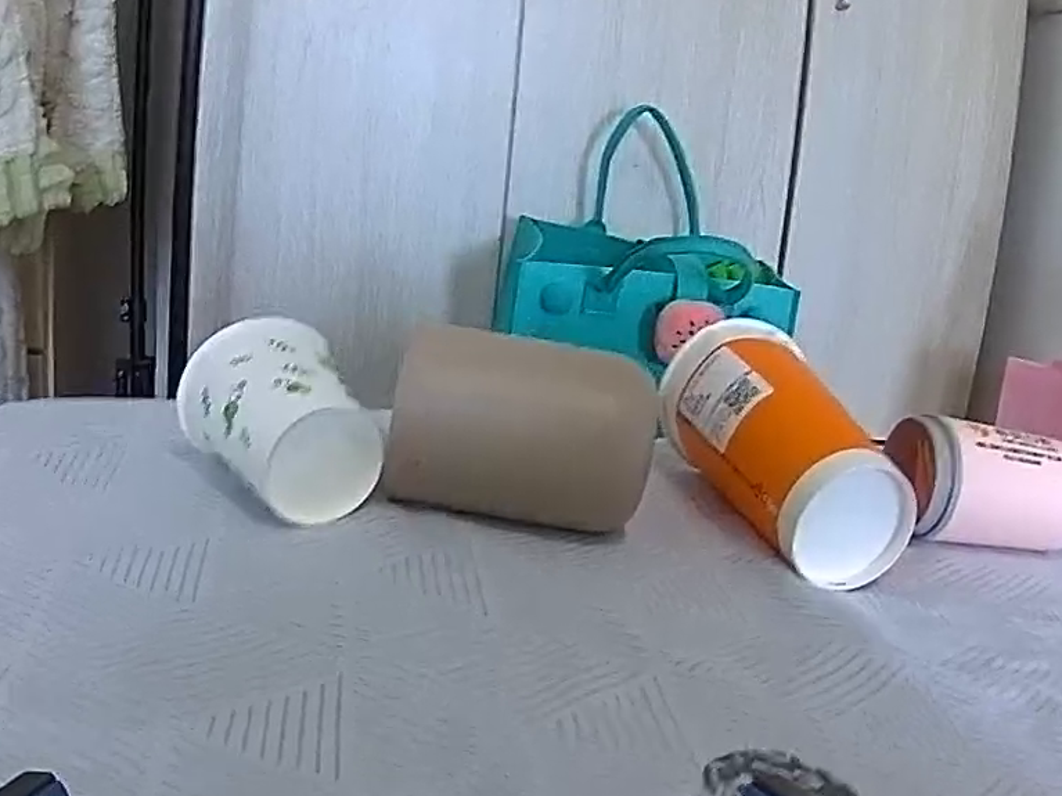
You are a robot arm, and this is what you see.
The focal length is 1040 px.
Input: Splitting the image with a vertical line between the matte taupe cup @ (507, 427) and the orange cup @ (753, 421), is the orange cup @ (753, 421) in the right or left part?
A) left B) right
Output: B
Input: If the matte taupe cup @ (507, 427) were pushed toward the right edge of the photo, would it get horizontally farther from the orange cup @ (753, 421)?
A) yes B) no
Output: B
